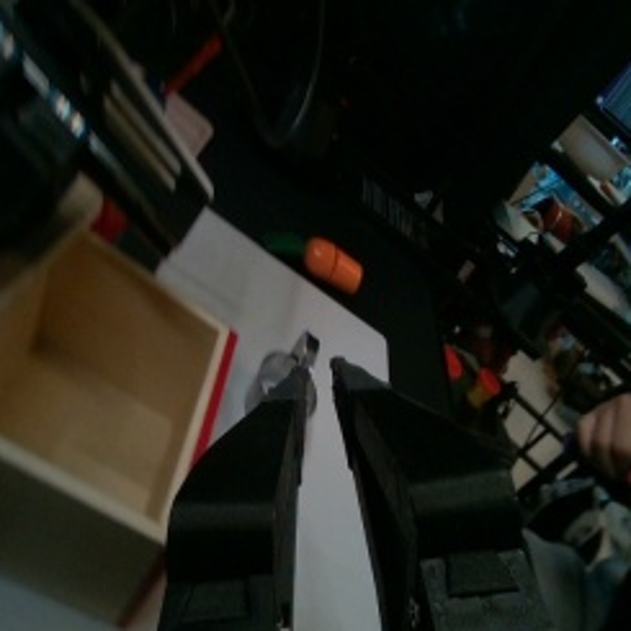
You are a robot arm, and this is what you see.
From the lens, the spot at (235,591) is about 6.9 centimetres away.
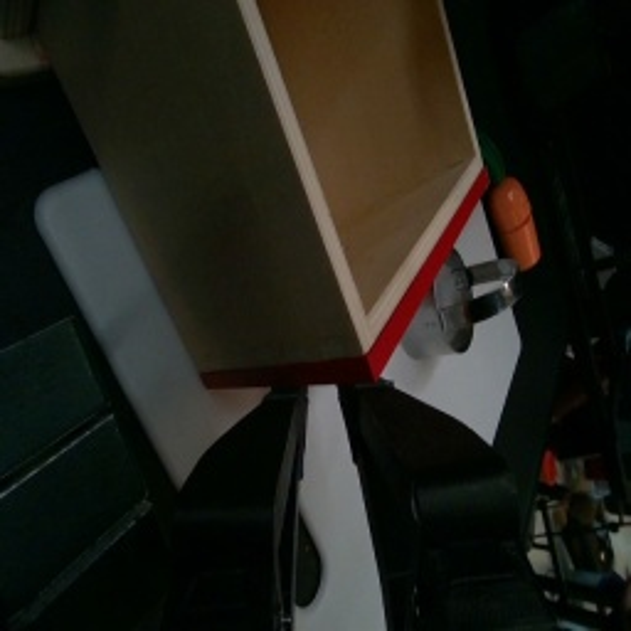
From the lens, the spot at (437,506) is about 7.1 centimetres away.
